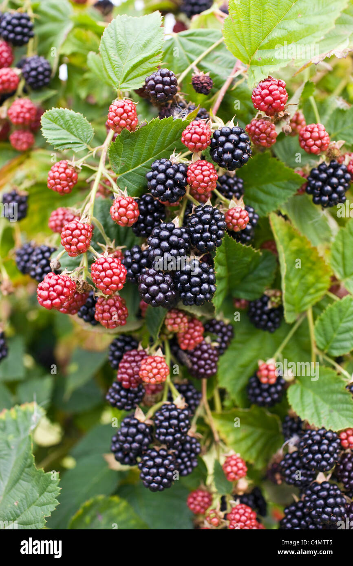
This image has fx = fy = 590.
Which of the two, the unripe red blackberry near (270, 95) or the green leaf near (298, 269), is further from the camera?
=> green leaf
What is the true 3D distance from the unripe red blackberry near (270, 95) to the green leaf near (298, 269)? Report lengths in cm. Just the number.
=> 9.8
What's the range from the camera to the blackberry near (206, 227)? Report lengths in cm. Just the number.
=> 26.8
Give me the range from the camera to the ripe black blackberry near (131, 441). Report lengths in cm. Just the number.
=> 29.5
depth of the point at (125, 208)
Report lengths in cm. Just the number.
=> 27.1
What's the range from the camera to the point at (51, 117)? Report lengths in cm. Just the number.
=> 29.5
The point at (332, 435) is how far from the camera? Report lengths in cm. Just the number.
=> 29.4
